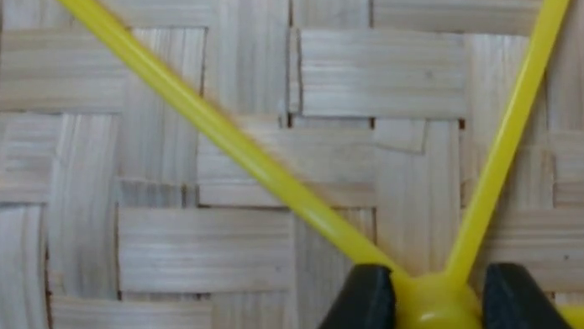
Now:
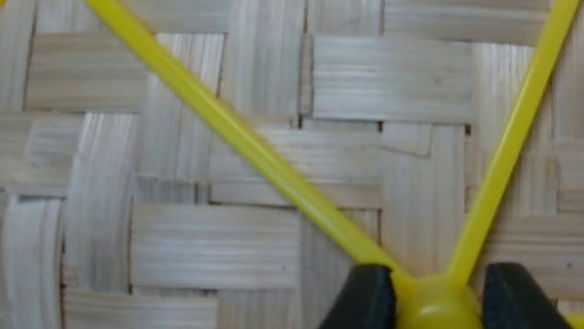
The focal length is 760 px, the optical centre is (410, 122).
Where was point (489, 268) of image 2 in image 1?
on the gripper
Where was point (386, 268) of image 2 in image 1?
on the gripper
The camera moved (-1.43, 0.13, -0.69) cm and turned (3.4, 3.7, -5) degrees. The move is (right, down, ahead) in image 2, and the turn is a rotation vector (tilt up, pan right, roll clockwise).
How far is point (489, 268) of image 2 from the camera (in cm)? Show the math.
Match in image 1: it moves with the camera, so can't triangulate
Depth ≈ 11.1 cm
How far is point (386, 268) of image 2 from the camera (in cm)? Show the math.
Match in image 1: it moves with the camera, so can't triangulate
Depth ≈ 11.0 cm
